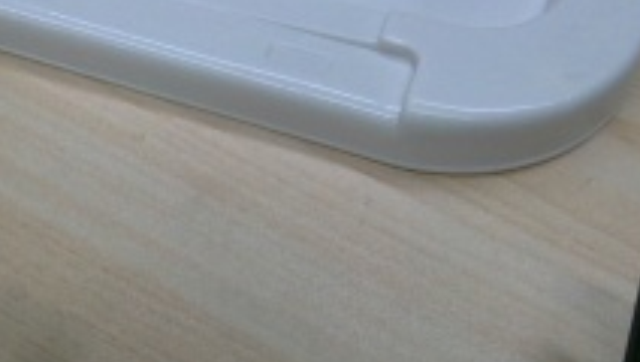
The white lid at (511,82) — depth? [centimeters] 11.5
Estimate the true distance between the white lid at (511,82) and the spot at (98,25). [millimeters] 72
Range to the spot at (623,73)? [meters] 0.120
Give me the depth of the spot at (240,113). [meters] 0.120
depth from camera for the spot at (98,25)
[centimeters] 11.8
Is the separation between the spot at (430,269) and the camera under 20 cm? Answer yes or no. yes
